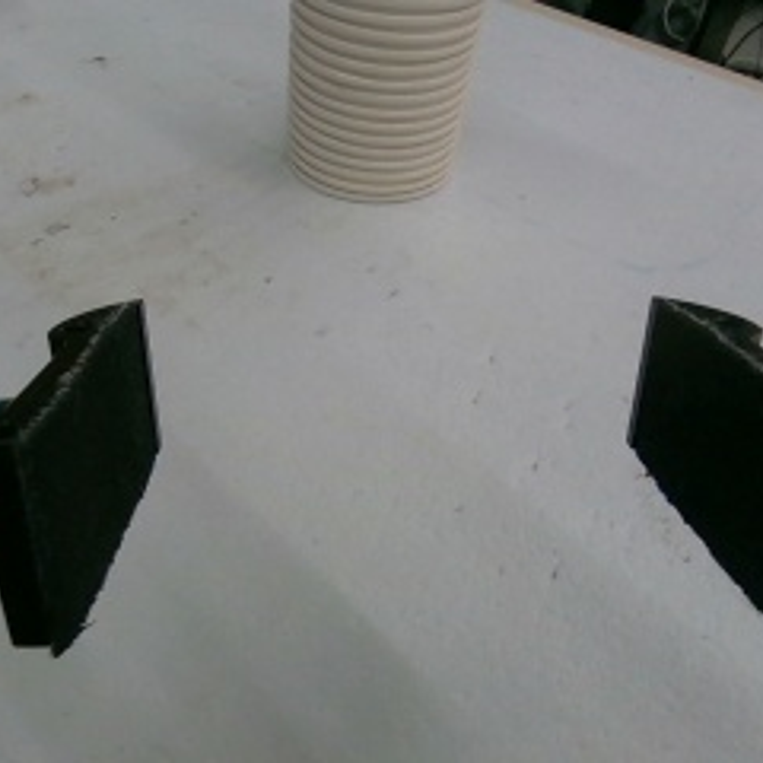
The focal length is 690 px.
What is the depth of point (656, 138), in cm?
33.3
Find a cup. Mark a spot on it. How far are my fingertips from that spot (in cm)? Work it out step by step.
Where the fingertips would meet: at (393, 421), depth: about 11.2 cm
Cup: at (379, 52), depth: about 23.5 cm
Forward = object depth - fingertip depth = 23.5 - 11.2 = 12.3 cm
Right of the fingertips: about 0.5 cm
Down from the fingertips: about -11.9 cm
Distance = sqrt(forward^2 + right^2 + down^2) = sqrt(12.3^2 + 0.5^2 + (-11.9)^2) = 17.1 cm
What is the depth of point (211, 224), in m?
0.263
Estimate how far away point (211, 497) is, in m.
0.183
